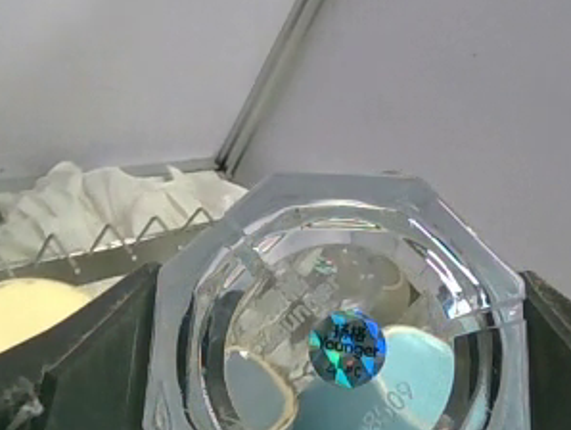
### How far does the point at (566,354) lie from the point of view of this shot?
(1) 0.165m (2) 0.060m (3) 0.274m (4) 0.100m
(4)

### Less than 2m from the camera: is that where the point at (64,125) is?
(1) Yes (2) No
(1)

